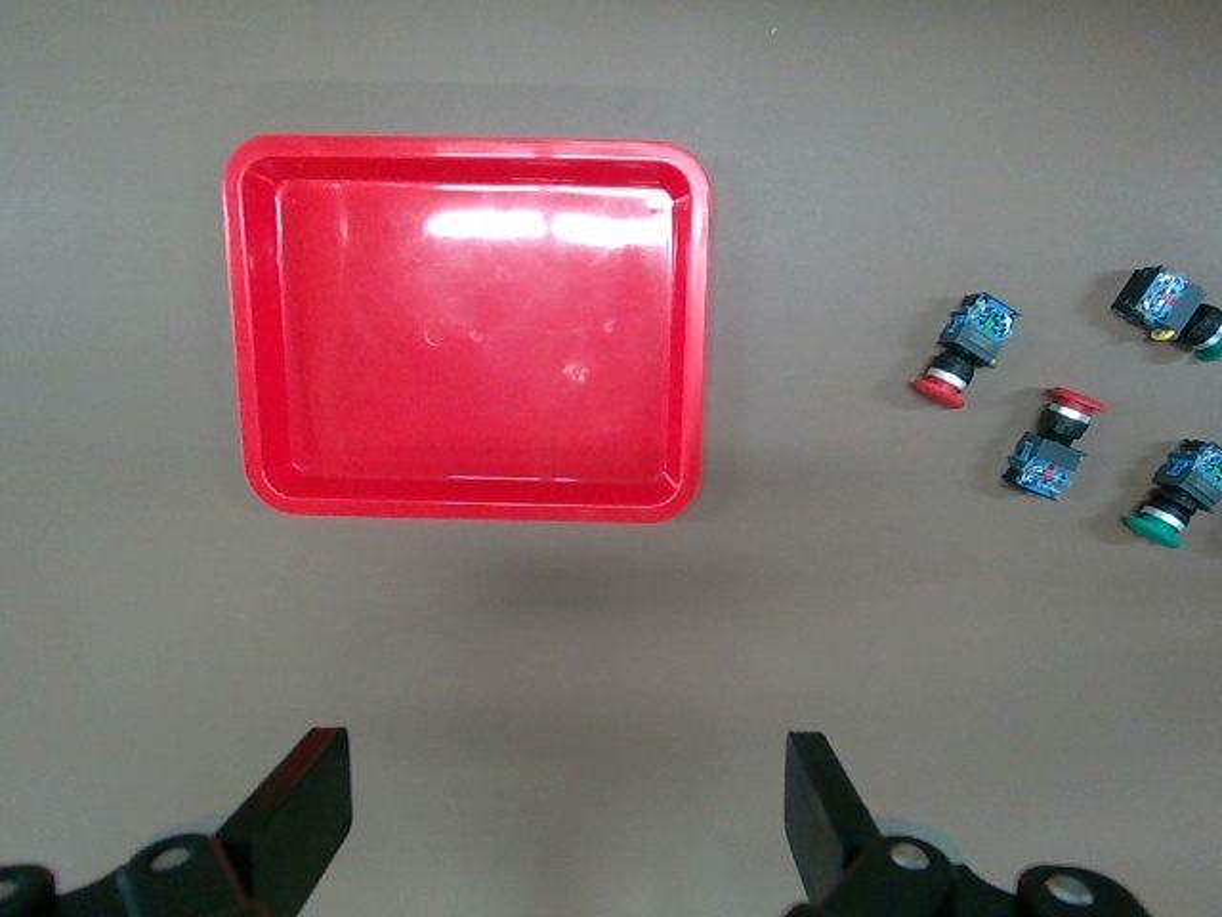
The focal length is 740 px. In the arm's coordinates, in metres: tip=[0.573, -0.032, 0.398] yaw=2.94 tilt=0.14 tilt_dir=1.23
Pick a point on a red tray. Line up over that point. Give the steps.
Red tray: pixel (468, 316)
Where the gripper would land: (612, 431)
Offset right in the picture ≈ -0.104 m
Offset up in the picture ≈ 0.087 m
Picture right, in the arm's axes = (cos(yaw), sin(yaw)) = (cos(2.94), sin(2.94)) = (-0.980, 0.200)
Picture up, in the arm's axes = (-sin(yaw), cos(yaw)) = (-0.200, -0.980)
Move = offset right × picture right + offset up × picture up = -0.104 × (-0.980, 0.200) + 0.087 × (-0.200, -0.980) = (0.085, -0.106) m
New position = tip + move = (0.573, -0.032) + (0.085, -0.106) = (0.658, -0.138) m
Distance to move = √(0.085² + (-0.106)²) = 0.136 m
Already lined up (within 0.02 m)? 0.136 ≥ 0.02, so no
